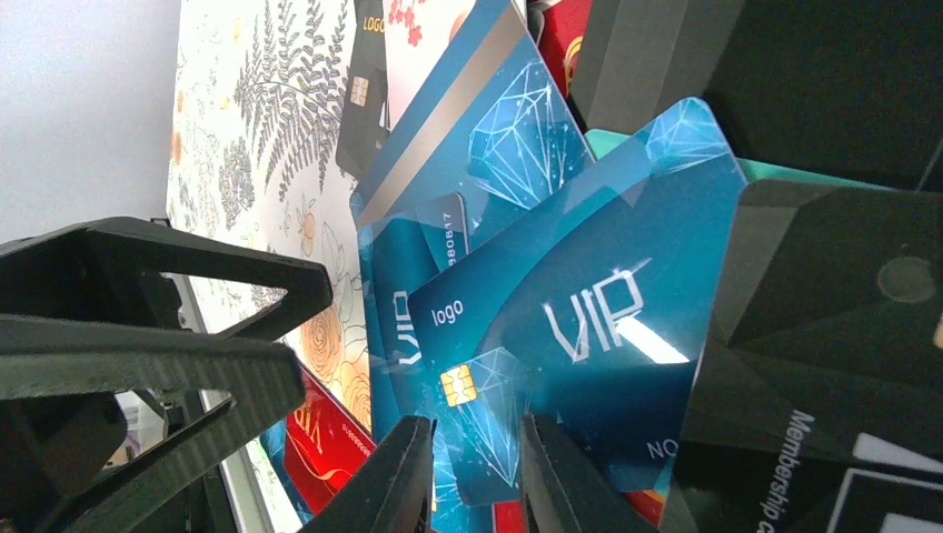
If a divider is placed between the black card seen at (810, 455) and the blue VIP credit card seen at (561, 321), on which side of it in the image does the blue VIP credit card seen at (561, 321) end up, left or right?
left
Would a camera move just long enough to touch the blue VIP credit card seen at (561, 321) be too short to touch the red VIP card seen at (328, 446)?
yes
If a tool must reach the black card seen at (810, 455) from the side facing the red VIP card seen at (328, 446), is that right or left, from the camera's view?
left
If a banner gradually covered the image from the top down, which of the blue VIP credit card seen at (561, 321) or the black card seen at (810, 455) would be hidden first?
the blue VIP credit card
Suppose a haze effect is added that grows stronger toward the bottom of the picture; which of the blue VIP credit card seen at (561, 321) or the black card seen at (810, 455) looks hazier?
the black card
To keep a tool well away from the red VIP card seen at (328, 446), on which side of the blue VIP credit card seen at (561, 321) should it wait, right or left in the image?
right
